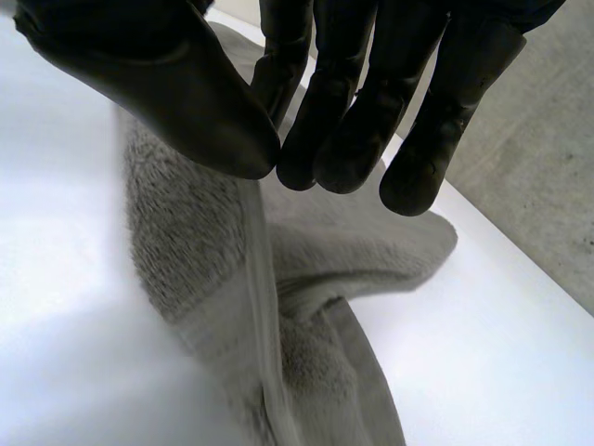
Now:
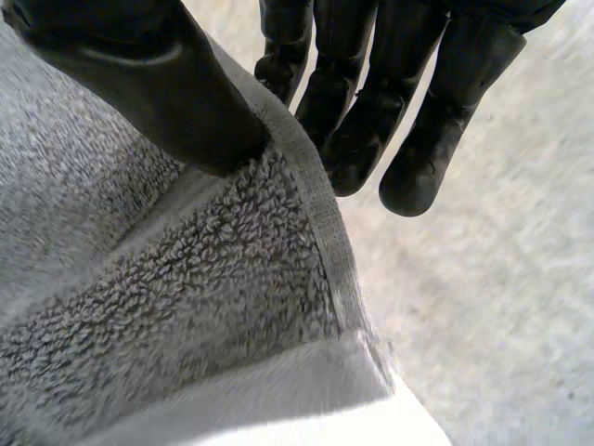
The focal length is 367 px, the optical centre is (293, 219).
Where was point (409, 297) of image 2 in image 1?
out of view
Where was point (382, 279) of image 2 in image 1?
out of view
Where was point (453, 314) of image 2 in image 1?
out of view
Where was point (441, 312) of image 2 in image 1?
out of view
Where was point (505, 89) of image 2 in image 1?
out of view
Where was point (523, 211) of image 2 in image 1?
out of view
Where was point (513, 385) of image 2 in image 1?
out of view
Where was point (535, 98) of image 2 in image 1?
out of view
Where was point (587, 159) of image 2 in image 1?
out of view
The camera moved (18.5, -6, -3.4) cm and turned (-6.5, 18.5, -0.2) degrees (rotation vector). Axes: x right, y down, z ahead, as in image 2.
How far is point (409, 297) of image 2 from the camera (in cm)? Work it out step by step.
Match in image 1: out of view, so can't triangulate
Depth ≈ 64.0 cm
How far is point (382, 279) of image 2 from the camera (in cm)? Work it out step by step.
Match in image 1: out of view, so can't triangulate
Depth ≈ 65.8 cm
